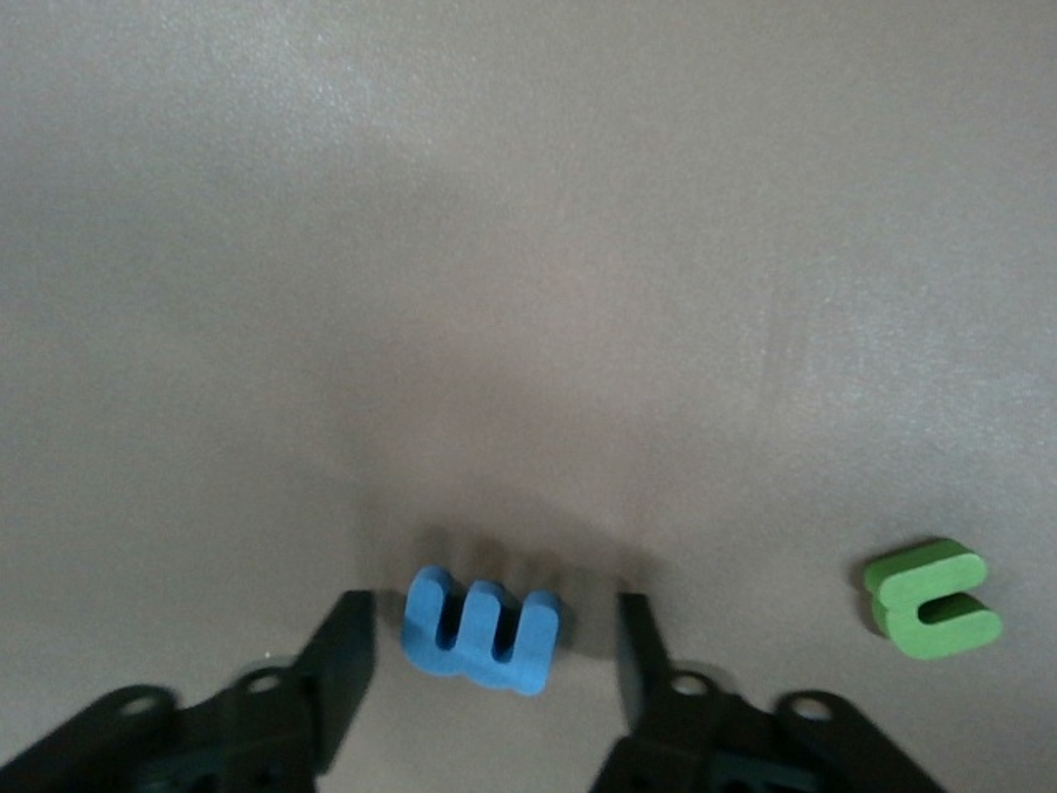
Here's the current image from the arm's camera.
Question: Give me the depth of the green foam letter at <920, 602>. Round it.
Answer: about 14 cm

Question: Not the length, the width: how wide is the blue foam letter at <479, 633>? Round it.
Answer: about 2 cm

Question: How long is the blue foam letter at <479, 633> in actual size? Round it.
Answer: about 4 cm

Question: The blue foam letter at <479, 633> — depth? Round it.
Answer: about 15 cm

